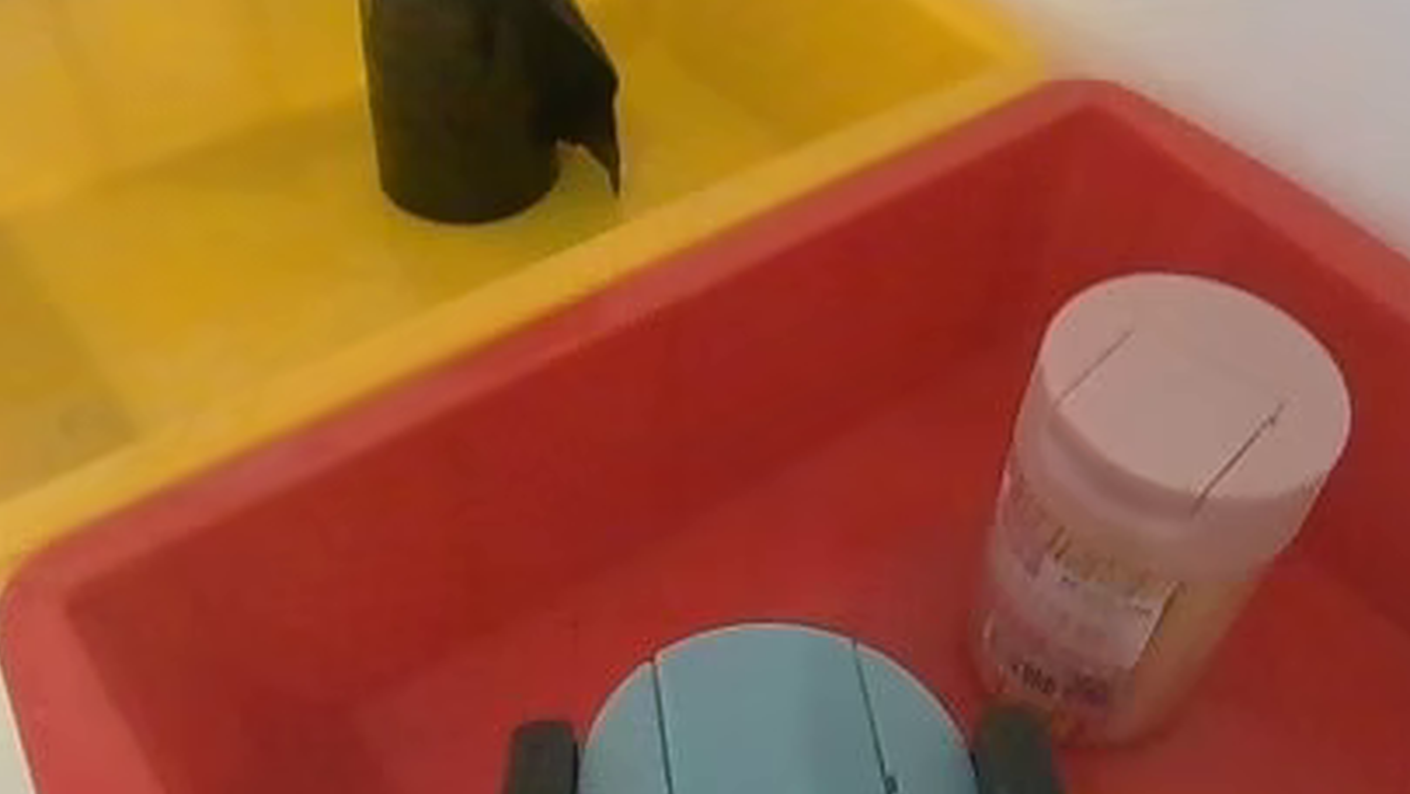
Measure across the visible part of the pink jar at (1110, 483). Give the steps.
Physical span ≈ 4.6 cm
Endpoints: (1015, 426), (1263, 575)
Span in pixels = √((1263 - 1015)² + (575 - 426)²) = 289 px
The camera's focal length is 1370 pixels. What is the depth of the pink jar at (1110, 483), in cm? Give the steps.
Distance = focal length × physical span / span in pixels = 1370 × 4.6 / 289 = 21.8 cm
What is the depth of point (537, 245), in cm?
35.0
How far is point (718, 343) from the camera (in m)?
0.26
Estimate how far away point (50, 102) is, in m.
0.33
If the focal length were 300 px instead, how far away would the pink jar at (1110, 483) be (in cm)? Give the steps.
Distance = focal length × physical span / span in pixels = 300 × 4.6 / 289 = 4.8 cm
